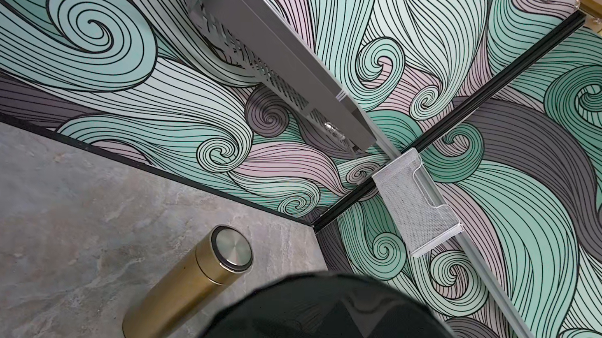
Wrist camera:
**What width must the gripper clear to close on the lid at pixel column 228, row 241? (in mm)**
58

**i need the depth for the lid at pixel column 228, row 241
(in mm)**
332

